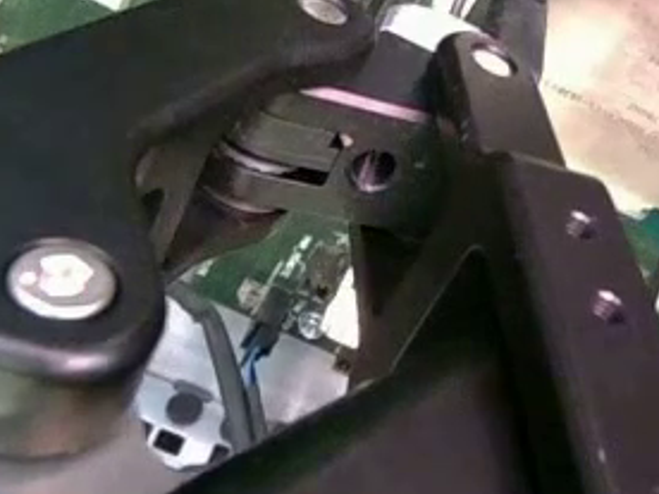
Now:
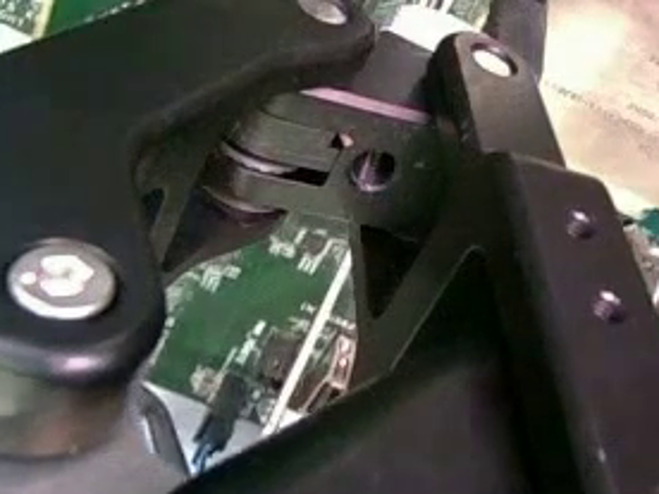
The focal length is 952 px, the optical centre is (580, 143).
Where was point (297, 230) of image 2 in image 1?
hidden
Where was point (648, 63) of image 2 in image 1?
moved
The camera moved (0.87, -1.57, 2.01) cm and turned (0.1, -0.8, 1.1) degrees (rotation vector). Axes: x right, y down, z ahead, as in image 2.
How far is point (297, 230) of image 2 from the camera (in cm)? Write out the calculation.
In image 1: hidden, so can't triangulate
Depth ~ 19.5 cm
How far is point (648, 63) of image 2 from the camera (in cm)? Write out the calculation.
In image 1: it moved, so can't triangulate
Depth ~ 14.3 cm
